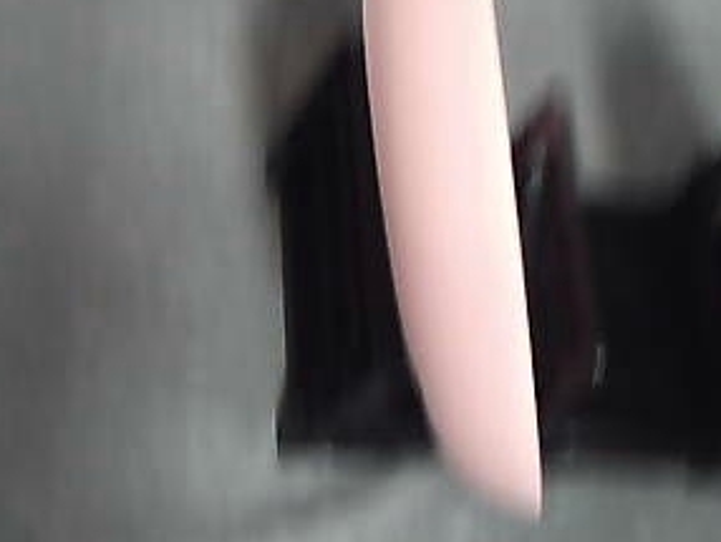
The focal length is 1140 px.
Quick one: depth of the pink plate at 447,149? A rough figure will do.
approx. 25 centimeters
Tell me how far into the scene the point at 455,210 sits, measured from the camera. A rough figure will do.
approx. 25 centimeters
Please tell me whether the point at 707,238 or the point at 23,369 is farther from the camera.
the point at 707,238
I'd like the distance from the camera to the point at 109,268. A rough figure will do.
approx. 38 centimeters
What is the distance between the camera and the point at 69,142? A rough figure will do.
approx. 40 centimeters
